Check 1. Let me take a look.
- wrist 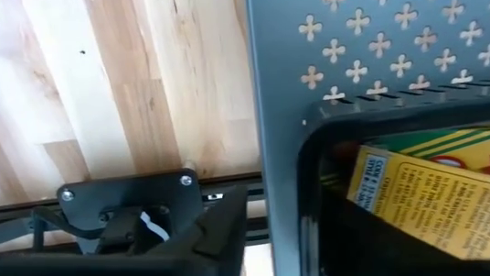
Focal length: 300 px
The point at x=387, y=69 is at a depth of 10.2cm.
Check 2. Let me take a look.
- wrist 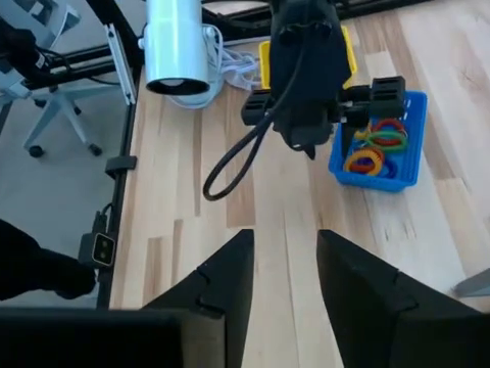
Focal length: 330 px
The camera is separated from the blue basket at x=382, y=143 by 46.1cm.
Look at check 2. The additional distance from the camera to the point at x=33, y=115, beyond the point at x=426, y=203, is 162.7cm.
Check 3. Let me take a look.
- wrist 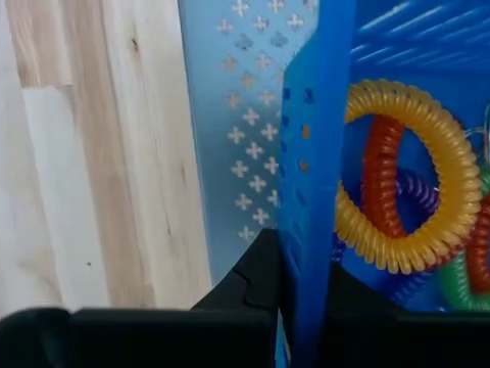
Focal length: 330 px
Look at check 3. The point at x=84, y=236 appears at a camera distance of 31.1cm.
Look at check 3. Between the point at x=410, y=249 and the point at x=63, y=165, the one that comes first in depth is the point at x=410, y=249.
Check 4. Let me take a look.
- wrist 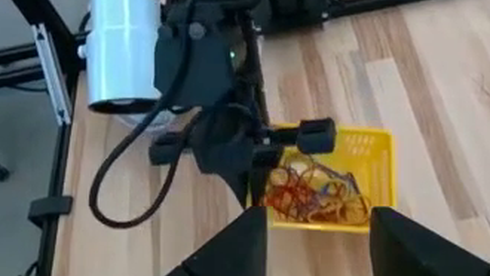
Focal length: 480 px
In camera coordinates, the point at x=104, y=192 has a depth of 67.0cm.
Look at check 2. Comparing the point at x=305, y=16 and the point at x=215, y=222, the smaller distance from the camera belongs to the point at x=305, y=16.
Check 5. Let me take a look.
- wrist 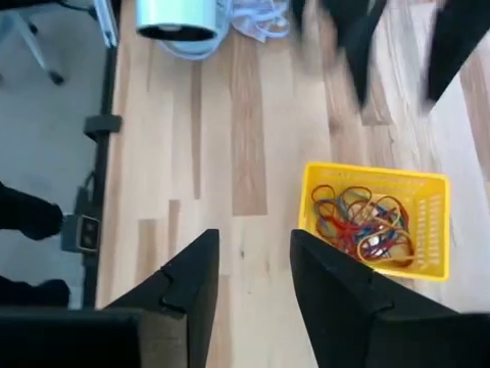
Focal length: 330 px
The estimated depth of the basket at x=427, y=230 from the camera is 38.6cm.
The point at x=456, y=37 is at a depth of 22.2cm.
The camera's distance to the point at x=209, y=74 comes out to 50.1cm.
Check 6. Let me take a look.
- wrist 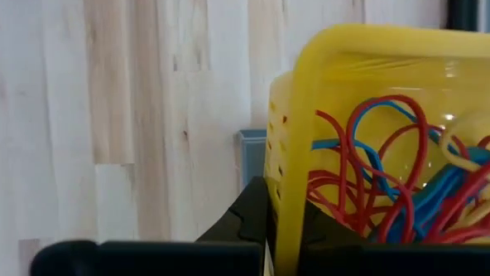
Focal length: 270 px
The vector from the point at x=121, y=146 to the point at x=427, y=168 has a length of 27.5cm.
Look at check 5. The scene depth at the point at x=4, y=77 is 160.2cm.
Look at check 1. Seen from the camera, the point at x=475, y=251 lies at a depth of 8.5cm.
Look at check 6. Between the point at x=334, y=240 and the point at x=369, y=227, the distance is 8.6cm.
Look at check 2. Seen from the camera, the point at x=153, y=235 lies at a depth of 53.5cm.
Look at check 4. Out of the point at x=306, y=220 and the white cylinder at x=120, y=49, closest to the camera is the point at x=306, y=220.
